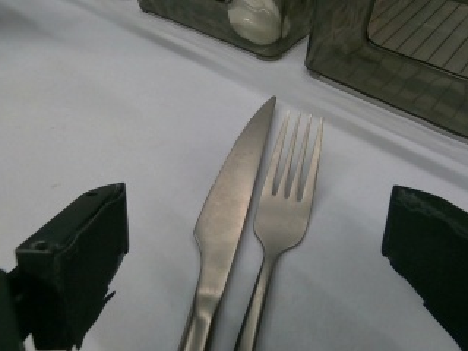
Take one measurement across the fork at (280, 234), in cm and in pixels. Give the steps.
Actual span ≈ 2.0 cm
Edge pixels: (254, 228), (300, 239)
Apparent span = √((300 - 254)² + (239 - 228)²) = 47 px
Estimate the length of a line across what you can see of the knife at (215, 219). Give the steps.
Actual span ≈ 2.0 cm
Edge pixels: (200, 215), (242, 228)
Apparent span = √((242 - 200)² + (228 - 215)²) = 44 px
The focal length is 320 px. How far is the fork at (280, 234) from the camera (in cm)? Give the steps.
Depth = focal length · actual span / apparent span = 320 · 2.0 / 47 = 13.6 cm
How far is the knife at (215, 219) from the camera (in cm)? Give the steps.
Depth = focal length · actual span / apparent span = 320 · 2.0 / 44 = 14.5 cm
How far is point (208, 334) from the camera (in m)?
0.116
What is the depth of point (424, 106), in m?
0.167
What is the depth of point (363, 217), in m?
0.142
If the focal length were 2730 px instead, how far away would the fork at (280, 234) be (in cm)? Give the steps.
Depth = focal length · actual span / apparent span = 2730 · 2.0 / 47 = 116.2 cm
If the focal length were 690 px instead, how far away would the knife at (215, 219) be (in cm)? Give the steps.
Depth = focal length · actual span / apparent span = 690 · 2.0 / 44 = 31.4 cm
